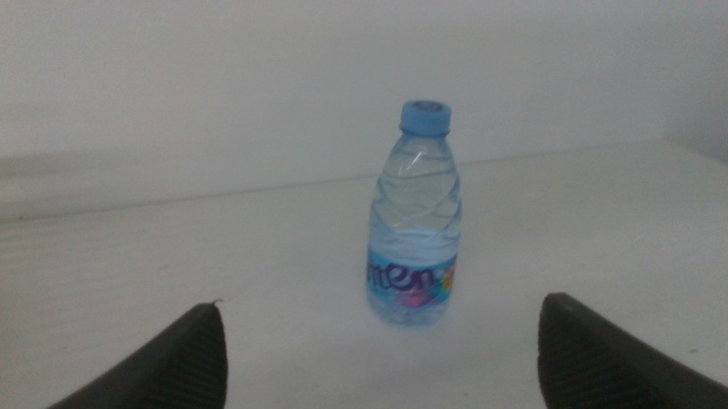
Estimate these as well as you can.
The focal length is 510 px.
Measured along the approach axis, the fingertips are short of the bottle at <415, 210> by 204 millimeters.
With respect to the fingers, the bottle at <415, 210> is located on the right.
